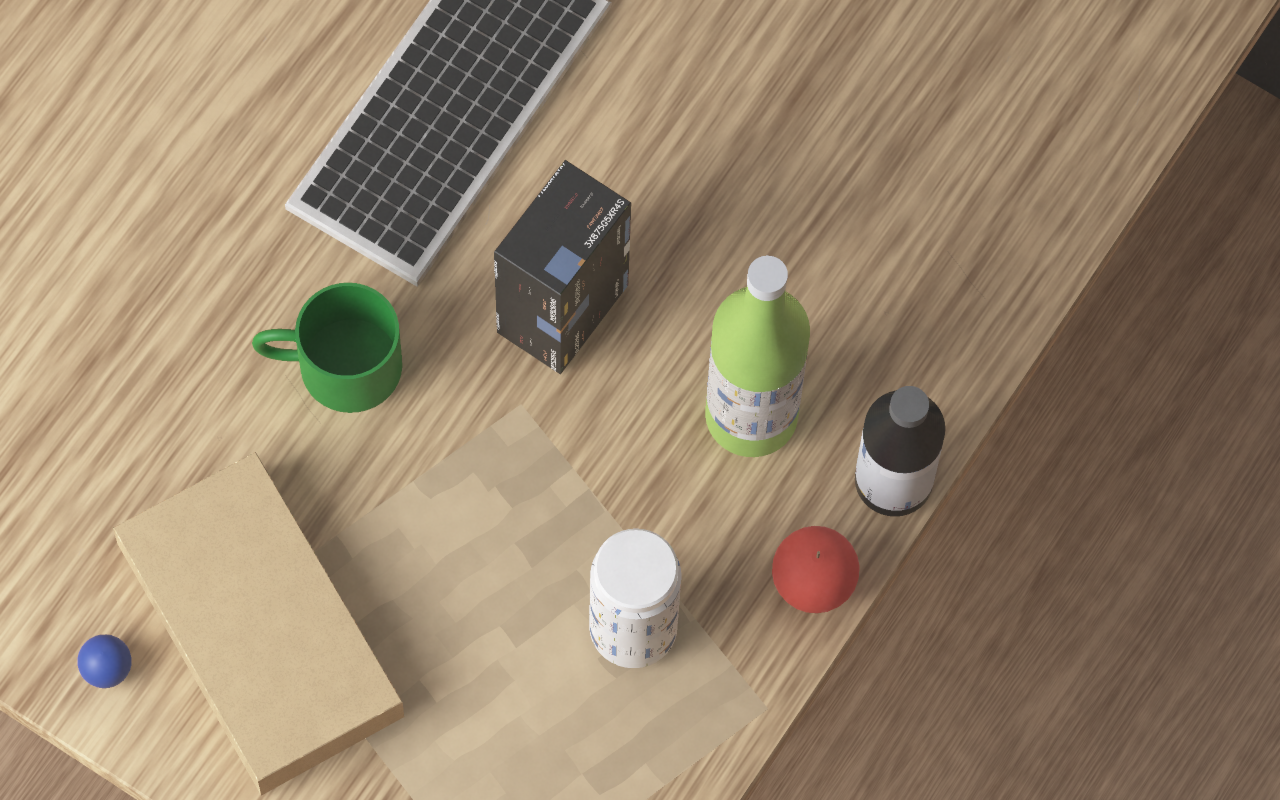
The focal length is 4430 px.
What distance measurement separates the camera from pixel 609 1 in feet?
12.251

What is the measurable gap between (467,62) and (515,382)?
28.3cm

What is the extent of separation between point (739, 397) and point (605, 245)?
6.32 inches

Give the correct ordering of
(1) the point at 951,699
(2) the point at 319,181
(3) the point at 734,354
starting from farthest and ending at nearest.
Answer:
(1) the point at 951,699
(2) the point at 319,181
(3) the point at 734,354

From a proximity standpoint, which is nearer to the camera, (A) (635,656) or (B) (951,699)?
(A) (635,656)

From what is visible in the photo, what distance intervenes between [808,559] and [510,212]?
0.408 metres

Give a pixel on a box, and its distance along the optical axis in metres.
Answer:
[562,266], 3.473 metres

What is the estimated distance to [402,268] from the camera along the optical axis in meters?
3.644

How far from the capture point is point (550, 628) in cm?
355.2

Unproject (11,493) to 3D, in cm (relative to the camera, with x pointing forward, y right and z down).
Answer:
(358.5, -50.8, 7.6)

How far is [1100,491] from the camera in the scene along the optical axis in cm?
436.0

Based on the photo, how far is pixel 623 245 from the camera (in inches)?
140.02

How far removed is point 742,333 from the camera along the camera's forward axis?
3407mm

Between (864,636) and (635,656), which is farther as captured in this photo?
(864,636)

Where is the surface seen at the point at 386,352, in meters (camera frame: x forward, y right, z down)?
(3.628, -0.207, -0.039)

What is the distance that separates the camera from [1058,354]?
4.410 metres

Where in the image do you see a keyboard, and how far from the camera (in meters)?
(440,125), 3.687 meters

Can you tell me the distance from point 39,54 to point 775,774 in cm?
105.1

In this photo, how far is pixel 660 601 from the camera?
3.402 meters
